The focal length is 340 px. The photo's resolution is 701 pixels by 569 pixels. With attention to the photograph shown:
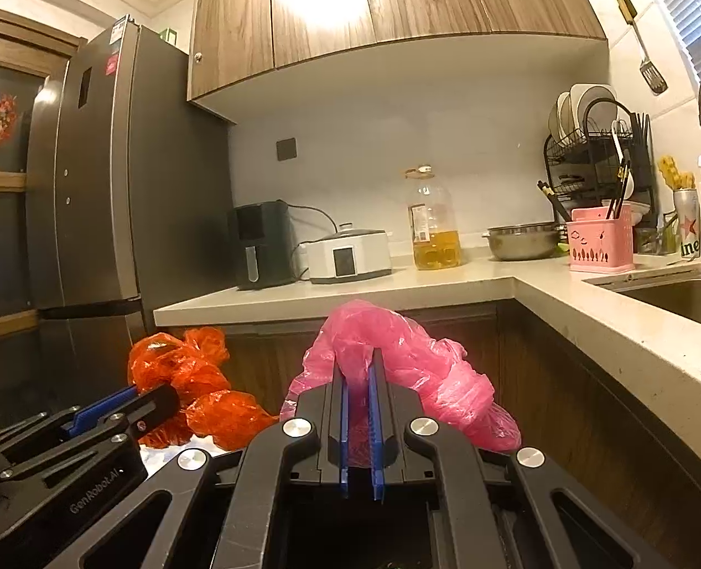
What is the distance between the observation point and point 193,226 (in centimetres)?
113.5

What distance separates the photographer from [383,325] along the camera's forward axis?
0.140m

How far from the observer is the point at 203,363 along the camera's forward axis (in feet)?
0.591

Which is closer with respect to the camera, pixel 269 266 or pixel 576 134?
pixel 576 134

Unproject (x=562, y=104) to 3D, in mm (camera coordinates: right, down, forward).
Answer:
(673, -571, 824)

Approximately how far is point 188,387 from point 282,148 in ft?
4.437

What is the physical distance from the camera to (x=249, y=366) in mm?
872

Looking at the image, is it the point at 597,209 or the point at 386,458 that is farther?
the point at 597,209

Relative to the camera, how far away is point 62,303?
34.29 inches

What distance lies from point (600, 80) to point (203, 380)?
4.733 ft

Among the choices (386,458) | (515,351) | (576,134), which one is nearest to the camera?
(386,458)

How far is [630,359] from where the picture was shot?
0.218 meters

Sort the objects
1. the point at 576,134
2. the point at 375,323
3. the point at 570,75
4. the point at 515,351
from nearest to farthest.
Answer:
the point at 375,323 → the point at 515,351 → the point at 576,134 → the point at 570,75

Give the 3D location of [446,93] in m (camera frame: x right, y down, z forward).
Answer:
(0.378, -0.758, 1.172)

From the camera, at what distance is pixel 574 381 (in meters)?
0.411

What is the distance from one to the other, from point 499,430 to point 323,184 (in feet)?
4.252

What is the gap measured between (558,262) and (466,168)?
560 millimetres

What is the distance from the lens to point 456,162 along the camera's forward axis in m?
1.208

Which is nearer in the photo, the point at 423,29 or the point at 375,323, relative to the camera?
the point at 375,323

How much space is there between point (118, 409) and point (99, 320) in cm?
96.0

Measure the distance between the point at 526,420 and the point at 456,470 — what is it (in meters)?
0.767

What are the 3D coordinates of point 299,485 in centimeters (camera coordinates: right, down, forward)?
(-1.2, 4.5, 6.7)

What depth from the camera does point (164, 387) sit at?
15.6cm
